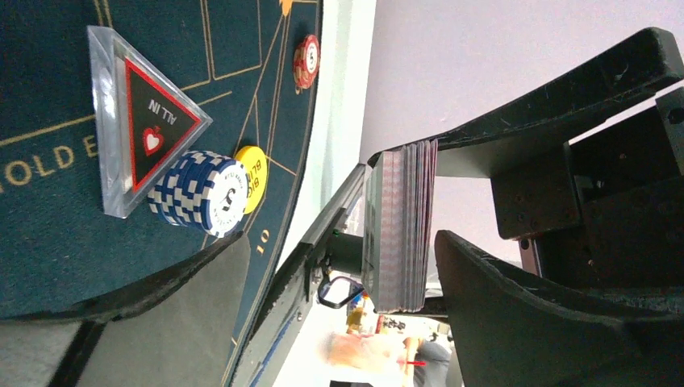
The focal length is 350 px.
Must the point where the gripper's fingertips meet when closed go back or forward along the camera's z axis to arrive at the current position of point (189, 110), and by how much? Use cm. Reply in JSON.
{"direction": "forward", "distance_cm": 1.9}

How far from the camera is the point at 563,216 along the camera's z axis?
0.520 ft

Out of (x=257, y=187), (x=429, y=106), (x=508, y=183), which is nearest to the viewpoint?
(x=508, y=183)

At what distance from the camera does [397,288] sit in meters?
0.124

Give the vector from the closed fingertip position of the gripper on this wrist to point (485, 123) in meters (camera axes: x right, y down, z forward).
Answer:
(0.065, -0.049, 0.004)

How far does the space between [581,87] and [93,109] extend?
0.188m

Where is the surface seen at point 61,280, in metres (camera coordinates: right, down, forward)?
(-0.107, 0.032, 0.130)

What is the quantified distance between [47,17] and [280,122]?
19.6 centimetres

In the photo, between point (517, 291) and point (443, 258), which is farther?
point (443, 258)

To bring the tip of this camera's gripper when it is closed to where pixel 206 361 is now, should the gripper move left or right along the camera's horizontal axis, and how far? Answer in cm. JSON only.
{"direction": "left", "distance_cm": 3.8}

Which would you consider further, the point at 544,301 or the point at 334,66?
the point at 334,66

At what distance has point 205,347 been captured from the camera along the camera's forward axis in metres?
0.099

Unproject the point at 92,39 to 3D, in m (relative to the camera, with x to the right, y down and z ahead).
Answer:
(-0.090, -0.055, 0.122)

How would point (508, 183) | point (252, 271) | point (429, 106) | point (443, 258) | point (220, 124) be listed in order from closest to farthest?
point (443, 258)
point (508, 183)
point (220, 124)
point (252, 271)
point (429, 106)

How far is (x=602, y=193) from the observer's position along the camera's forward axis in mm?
156

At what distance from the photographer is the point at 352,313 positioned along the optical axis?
0.985 m

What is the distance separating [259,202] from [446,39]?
0.573m

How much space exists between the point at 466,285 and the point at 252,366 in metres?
0.312

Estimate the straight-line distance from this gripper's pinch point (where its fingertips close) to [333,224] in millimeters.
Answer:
432

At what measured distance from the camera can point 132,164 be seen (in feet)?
0.459

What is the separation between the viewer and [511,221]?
0.186 metres

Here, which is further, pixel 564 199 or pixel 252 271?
pixel 252 271

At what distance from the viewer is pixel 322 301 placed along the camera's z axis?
1.697 ft

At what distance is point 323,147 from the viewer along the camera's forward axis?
0.467m

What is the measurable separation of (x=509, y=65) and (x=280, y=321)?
2.044 ft

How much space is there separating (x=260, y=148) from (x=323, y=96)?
0.586 feet

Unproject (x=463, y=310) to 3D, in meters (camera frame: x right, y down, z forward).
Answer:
(0.037, 0.036, 0.108)
